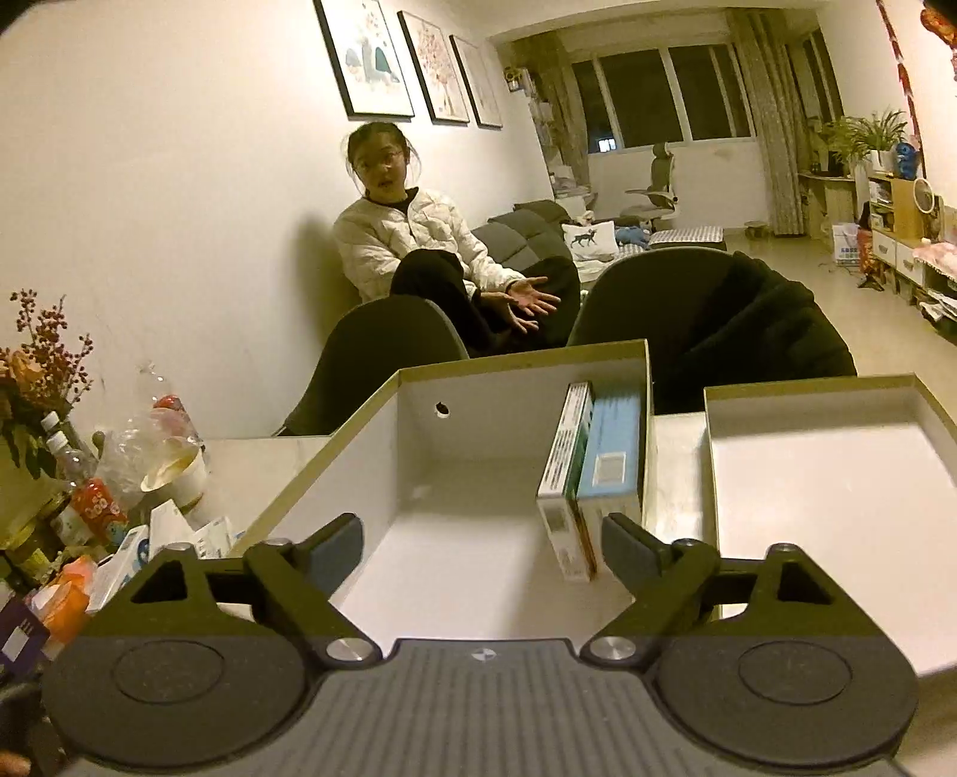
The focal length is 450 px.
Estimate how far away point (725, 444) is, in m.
0.372
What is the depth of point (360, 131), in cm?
103.0
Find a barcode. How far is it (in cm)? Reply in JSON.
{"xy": [609, 465], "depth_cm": 28.3}
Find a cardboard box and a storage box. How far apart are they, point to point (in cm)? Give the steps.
Cardboard box: pixel (566, 529), depth ≈ 27.3 cm
Storage box: pixel (440, 462), depth ≈ 47.7 cm
Offset across the image ≈ 10.0 cm
Depth offset = 47.7 - 27.3 = 20.4 cm
Total distance = √(offset across the image² + depth offset²) = √(10.0² + 20.4²) = 22.7 cm
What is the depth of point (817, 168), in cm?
295.0
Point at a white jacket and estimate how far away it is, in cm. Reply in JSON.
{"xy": [374, 235], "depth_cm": 114.0}
